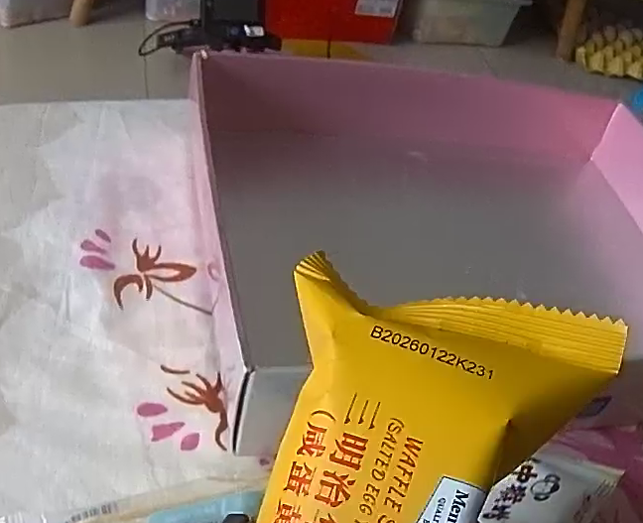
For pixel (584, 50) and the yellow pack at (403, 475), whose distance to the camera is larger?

Looks like pixel (584, 50).

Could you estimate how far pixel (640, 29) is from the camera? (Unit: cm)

Estimated at 142.4 centimetres.

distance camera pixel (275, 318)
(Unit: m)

I'd say 0.287 metres.

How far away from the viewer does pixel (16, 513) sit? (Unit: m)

The camera is 0.213 metres from pixel (16, 513).

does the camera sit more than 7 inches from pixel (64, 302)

Yes.

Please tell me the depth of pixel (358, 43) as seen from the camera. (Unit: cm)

118.7 centimetres.

